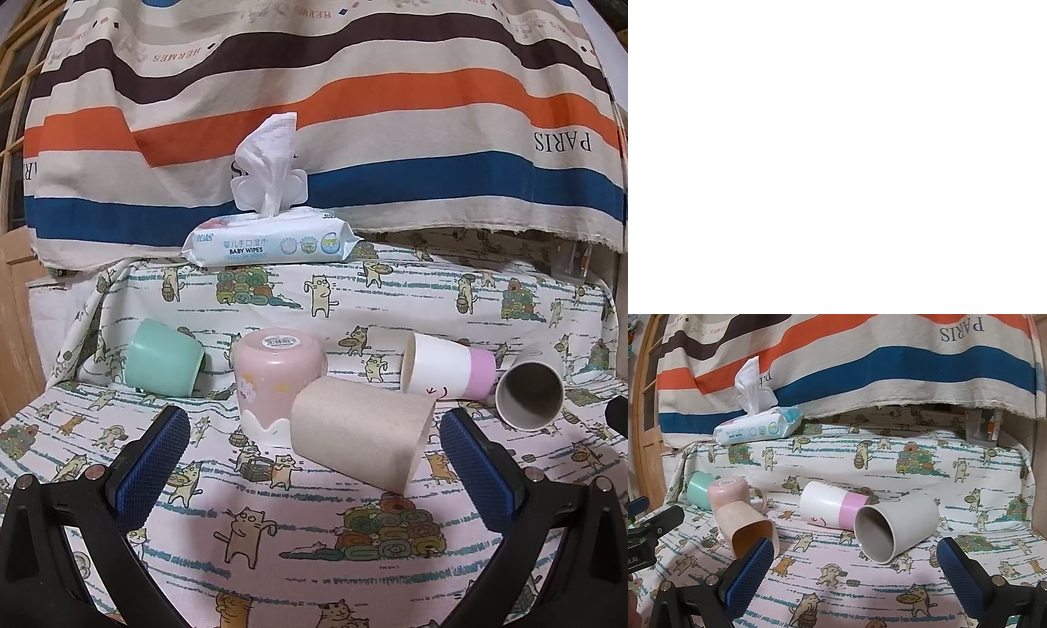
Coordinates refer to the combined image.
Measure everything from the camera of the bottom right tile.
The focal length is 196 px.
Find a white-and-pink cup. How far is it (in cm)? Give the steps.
Position in the image: (833, 505)
Opposite edges: (826, 527), (838, 487)
Size in the image = sqrt((838 - 826)^2 + (527 - 487)^2) = 42 px
True size ≈ 7.1 cm
Depth = focal length * true size / size in the image = 196 * 7.1 / 42 = 33.1 cm
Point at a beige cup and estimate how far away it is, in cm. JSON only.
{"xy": [746, 527], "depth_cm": 21.2}
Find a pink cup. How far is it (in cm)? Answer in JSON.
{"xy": [728, 492], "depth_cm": 27.9}
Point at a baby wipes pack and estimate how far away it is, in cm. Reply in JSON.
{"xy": [757, 427], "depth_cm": 37.0}
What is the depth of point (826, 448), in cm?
37.4
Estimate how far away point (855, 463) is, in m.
0.37
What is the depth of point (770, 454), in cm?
38.4
